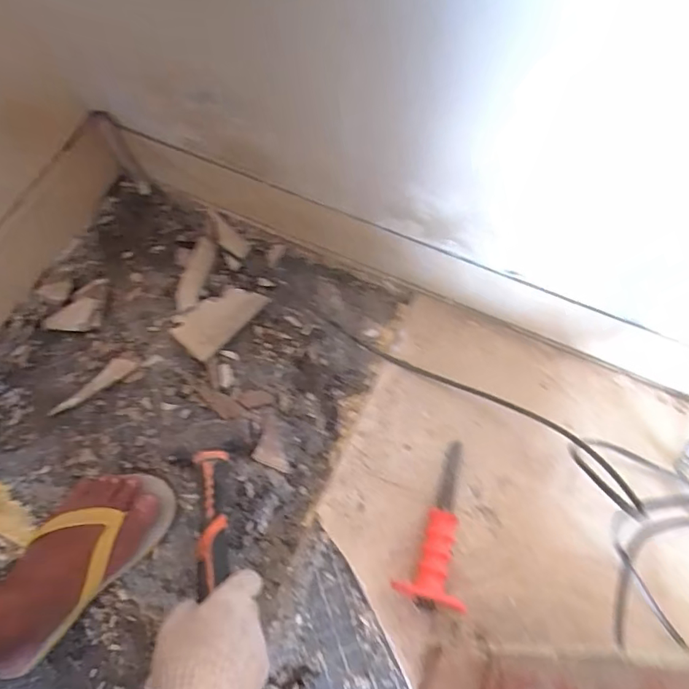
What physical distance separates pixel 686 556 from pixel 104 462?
0.68m

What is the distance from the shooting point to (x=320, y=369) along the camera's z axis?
2.138ft

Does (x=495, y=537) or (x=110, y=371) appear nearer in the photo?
(x=495, y=537)

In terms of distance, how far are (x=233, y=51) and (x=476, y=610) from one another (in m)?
0.58

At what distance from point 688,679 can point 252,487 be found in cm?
45.2

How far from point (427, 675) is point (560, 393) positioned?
360 millimetres

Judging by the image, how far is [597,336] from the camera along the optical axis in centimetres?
64.0

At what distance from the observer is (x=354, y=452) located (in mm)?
604

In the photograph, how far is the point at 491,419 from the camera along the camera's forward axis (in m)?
0.62

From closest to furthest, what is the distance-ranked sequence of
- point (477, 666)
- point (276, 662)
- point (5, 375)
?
point (477, 666) → point (276, 662) → point (5, 375)

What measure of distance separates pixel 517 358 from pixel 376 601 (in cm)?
34.2

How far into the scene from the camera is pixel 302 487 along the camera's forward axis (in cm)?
59.9

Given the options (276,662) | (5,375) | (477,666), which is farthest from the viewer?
(5,375)

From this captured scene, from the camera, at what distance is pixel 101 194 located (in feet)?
2.31

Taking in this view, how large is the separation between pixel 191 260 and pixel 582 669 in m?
0.61

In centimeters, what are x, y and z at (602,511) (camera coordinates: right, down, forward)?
(30.5, 19.7, 58.1)

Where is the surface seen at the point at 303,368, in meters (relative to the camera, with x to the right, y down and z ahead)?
(-0.055, 0.032, 0.651)

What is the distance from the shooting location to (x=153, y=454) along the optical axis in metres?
0.61

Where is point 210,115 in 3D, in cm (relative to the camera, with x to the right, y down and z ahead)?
(-14.6, -24.8, 53.3)

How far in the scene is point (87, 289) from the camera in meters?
0.66

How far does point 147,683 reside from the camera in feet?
1.72

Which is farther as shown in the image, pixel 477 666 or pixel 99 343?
pixel 99 343

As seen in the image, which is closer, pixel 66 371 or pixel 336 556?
pixel 336 556
